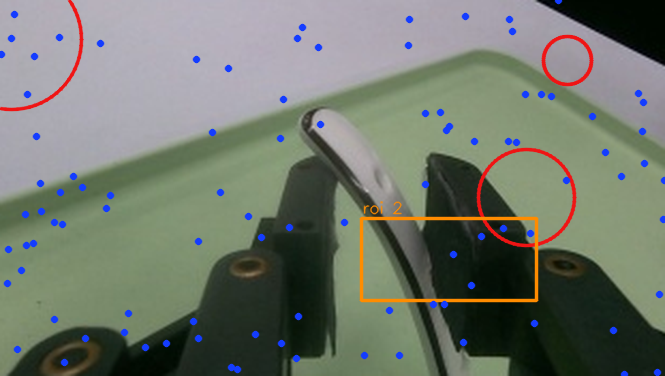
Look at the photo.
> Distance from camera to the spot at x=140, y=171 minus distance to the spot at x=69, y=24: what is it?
-7.0 cm
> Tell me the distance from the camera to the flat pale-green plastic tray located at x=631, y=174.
28.0 cm
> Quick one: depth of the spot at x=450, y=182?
9.0 cm
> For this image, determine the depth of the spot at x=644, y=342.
5.5 cm
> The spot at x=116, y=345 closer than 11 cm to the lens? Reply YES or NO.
YES
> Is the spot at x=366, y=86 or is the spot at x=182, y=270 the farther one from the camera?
the spot at x=366, y=86
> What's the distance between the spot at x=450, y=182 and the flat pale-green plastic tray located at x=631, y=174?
24.9 cm
